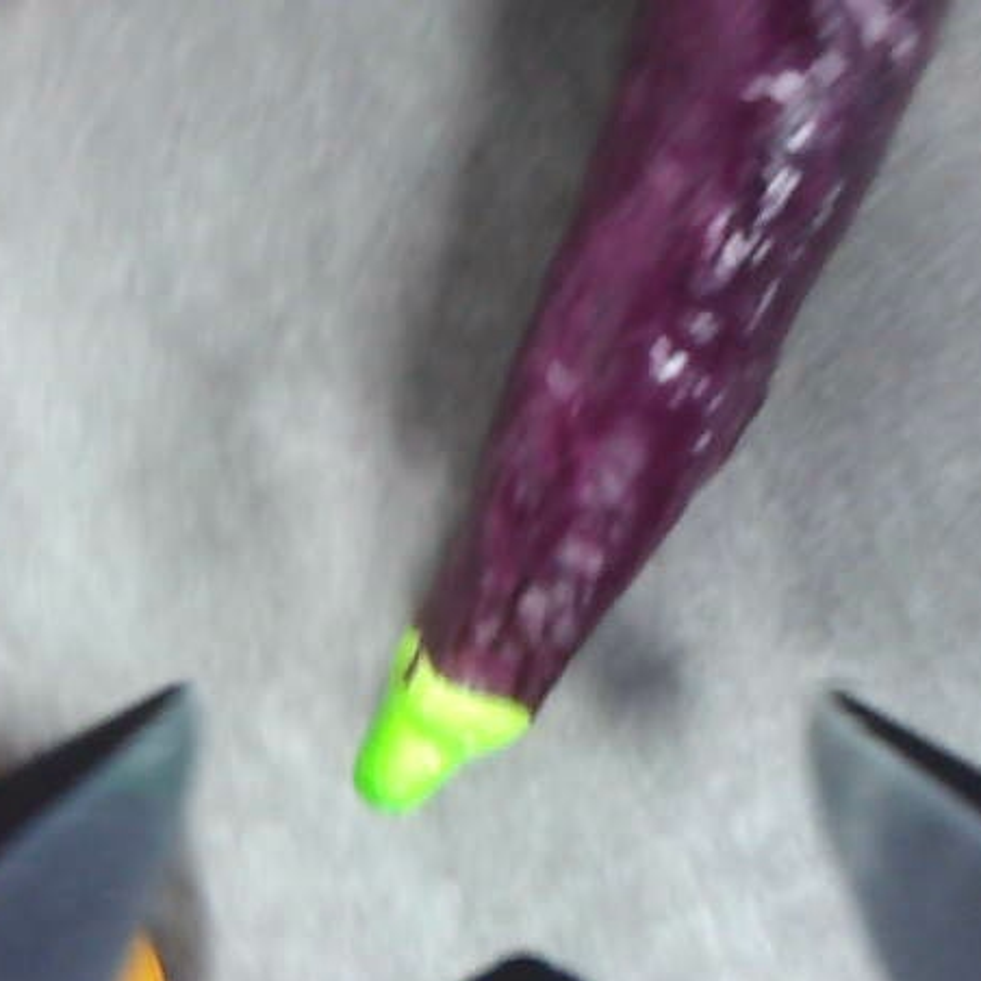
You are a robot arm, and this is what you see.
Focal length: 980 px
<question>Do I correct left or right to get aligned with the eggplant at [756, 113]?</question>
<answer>right</answer>
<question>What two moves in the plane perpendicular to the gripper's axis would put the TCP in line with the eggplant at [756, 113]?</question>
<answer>right by 3.0 cm / up by 7.5 cm</answer>
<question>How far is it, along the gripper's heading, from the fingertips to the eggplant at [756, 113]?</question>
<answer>1.2 cm</answer>
